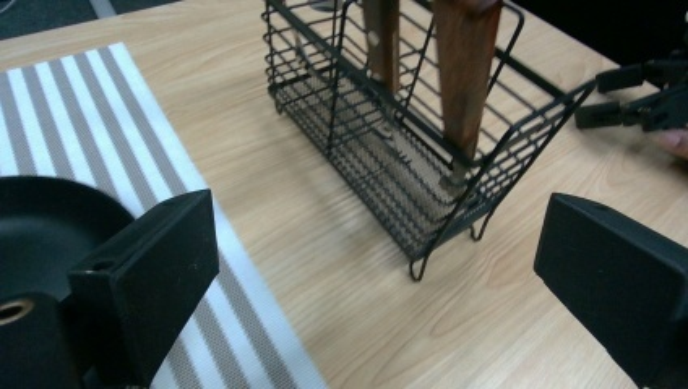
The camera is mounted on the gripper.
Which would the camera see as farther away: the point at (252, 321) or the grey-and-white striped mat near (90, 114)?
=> The grey-and-white striped mat near (90, 114)
